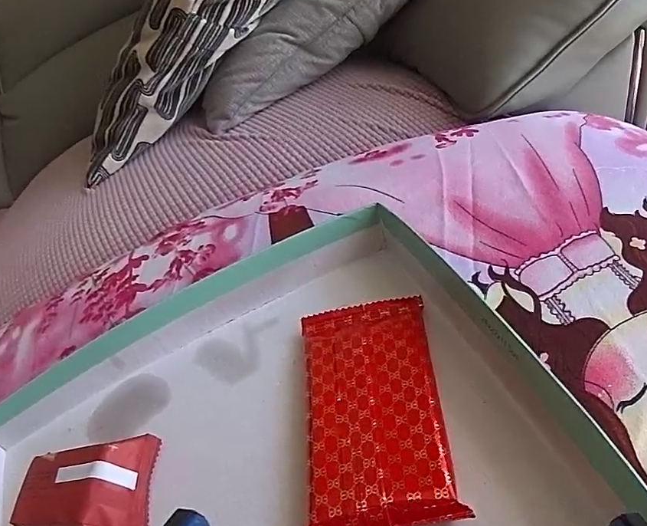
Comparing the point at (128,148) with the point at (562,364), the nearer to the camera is the point at (562,364).
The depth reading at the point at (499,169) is twelve inches.
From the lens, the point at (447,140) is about fourteen inches away.
